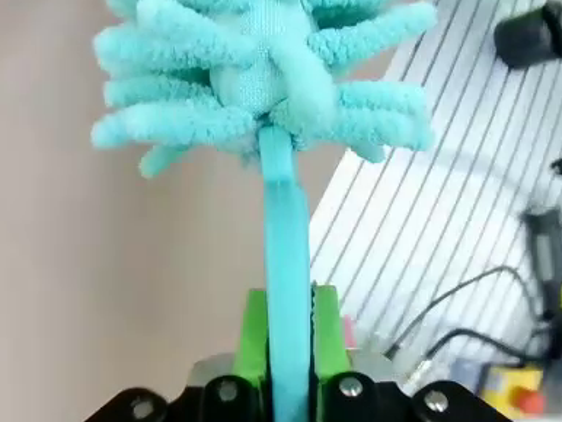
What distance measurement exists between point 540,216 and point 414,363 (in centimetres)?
29.1

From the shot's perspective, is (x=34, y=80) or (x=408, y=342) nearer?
(x=34, y=80)

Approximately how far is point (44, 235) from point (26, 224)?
0.017 meters

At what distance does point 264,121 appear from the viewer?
103 mm

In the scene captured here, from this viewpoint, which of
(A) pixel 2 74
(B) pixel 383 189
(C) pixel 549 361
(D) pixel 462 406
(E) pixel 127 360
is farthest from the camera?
(C) pixel 549 361

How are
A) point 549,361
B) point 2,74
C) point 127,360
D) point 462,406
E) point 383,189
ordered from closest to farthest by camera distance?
point 462,406, point 2,74, point 127,360, point 383,189, point 549,361

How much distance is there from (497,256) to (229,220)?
0.448m

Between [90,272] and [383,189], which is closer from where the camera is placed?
[90,272]

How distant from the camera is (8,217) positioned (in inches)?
15.60

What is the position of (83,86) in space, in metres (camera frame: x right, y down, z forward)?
(-0.164, -0.103, 0.410)

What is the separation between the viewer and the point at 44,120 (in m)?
0.401

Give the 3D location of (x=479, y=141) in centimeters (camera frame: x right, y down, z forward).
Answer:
(28.0, -9.4, 70.4)

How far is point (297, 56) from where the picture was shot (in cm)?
9.5

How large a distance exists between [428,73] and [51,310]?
21.34 inches

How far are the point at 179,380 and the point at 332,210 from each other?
0.284 meters

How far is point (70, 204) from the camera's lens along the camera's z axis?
413 mm

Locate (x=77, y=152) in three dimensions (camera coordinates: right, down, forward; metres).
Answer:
(-0.167, -0.048, 0.412)

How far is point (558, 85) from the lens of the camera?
0.753 meters

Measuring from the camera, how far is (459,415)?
9.4cm

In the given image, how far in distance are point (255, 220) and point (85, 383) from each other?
0.684 ft

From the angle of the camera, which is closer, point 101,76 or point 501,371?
point 101,76

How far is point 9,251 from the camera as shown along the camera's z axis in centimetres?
39.8

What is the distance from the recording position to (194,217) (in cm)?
44.5
